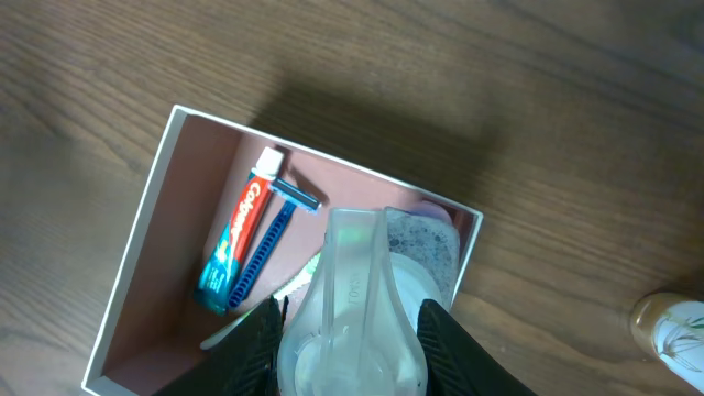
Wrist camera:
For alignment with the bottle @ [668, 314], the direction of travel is right.
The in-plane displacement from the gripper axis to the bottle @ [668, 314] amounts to 204 millimetres right and 91 millimetres down.
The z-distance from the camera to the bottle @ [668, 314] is 226 millimetres.
